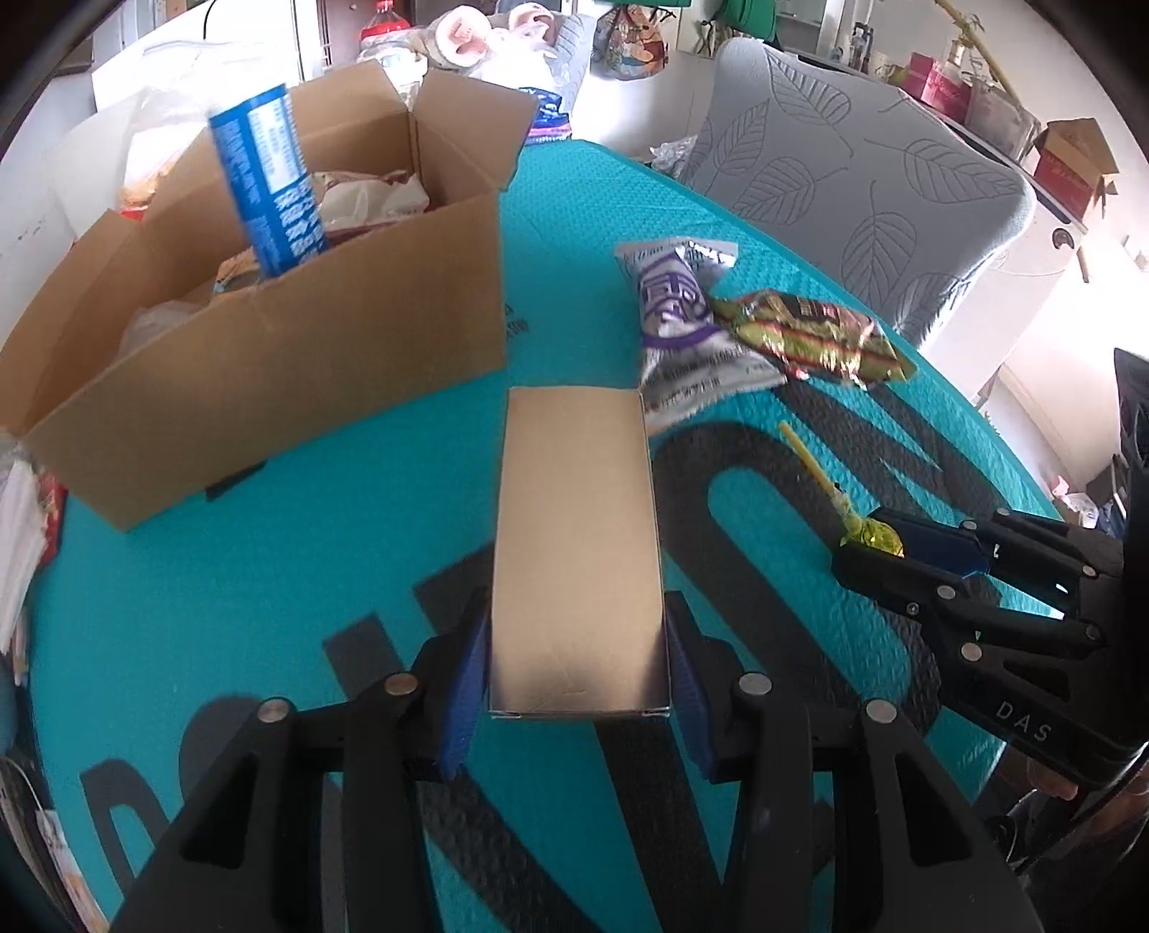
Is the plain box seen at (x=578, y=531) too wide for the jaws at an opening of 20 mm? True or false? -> True
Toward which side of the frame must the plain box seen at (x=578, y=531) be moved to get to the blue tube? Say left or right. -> left
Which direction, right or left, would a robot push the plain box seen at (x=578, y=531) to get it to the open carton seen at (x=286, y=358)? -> left
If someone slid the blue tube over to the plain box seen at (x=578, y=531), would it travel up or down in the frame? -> down
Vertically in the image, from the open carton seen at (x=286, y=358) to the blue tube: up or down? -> up
